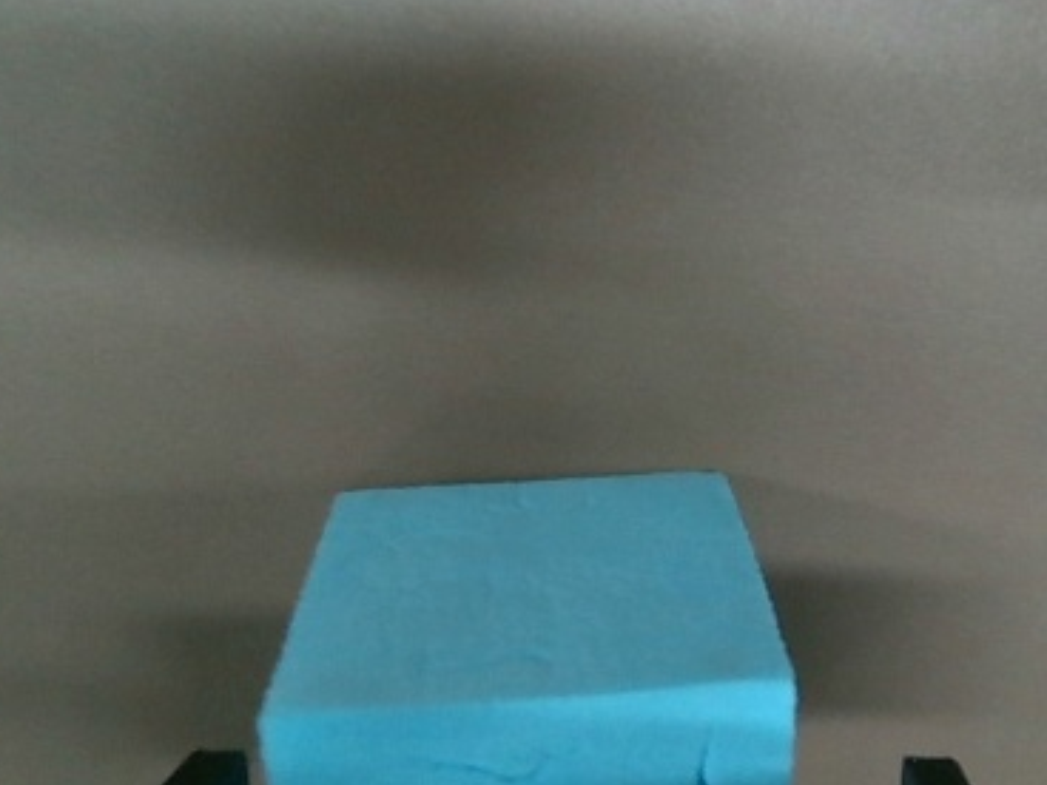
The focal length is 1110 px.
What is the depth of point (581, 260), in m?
0.168
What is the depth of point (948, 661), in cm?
20.0
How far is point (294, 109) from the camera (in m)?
0.156
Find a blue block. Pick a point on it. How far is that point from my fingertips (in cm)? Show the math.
Where the fingertips would meet: pixel (579, 781), depth ≈ 16.4 cm
Blue block: pixel (530, 709), depth ≈ 12.5 cm
Ahead = object depth - fingertip depth = 12.5 - 16.4 = -3.9 cm
Right of the fingertips ≈ -0.3 cm
Down from the fingertips ≈ -2.3 cm
Total distance = √(ahead² + right² + down²) = √((-3.9)² + (-0.3)² + (-2.3)²) = 4.5 cm
